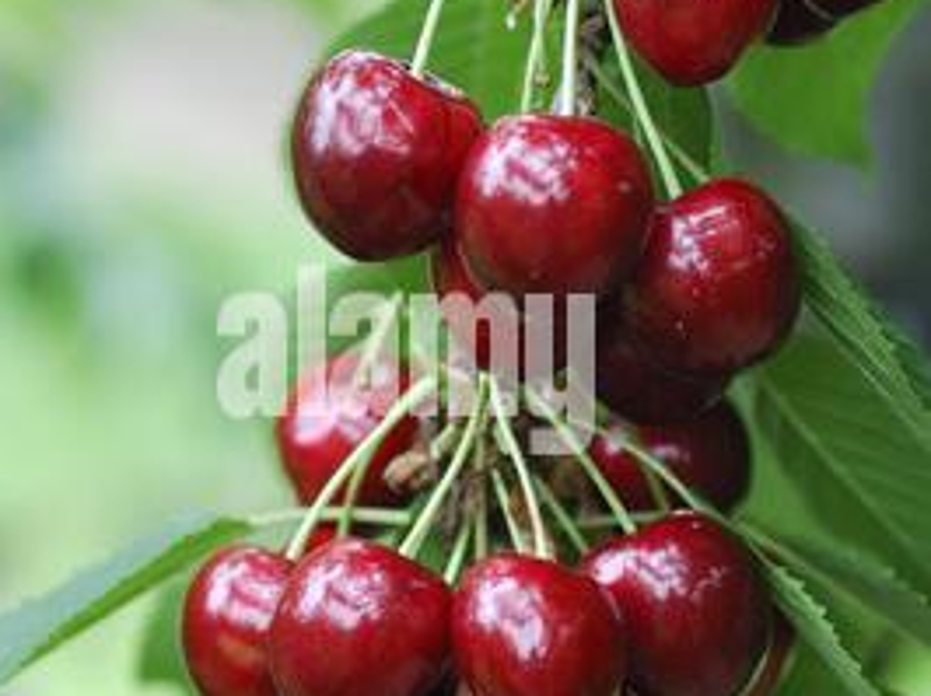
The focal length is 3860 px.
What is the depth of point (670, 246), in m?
0.476
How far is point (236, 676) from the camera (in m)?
0.506
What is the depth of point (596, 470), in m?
0.504
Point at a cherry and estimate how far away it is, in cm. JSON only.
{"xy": [379, 155], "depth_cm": 47.1}
